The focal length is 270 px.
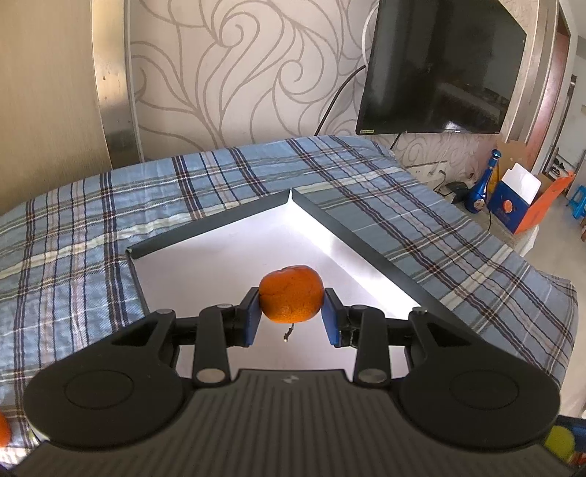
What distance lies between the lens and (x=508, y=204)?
3.247 feet

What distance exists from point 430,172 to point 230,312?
1.07 meters

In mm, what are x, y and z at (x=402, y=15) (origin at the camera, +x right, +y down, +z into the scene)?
(232, -453, 409)

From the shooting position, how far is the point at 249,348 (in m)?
0.18

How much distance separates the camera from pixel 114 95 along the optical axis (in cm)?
31.7

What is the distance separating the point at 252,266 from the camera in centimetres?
24.4

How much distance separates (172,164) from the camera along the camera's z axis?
345 mm

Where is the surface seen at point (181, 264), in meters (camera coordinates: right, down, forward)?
(-0.098, 0.030, 0.228)

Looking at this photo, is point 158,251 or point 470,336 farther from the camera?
point 158,251

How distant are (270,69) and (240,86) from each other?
70mm

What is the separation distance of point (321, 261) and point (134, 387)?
0.22 metres

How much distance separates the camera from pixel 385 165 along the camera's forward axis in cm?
42.8

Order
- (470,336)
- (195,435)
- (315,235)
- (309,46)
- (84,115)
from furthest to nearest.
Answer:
(309,46), (84,115), (315,235), (470,336), (195,435)

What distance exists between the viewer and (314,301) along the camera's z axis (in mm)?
133

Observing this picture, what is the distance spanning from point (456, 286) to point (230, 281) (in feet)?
0.74

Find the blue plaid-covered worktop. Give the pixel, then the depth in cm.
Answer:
(146,191), 31.2 cm

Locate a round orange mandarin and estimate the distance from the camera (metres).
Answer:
(292, 293), 0.132 metres

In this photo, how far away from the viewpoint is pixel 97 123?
1.091 ft

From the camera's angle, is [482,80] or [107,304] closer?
[107,304]
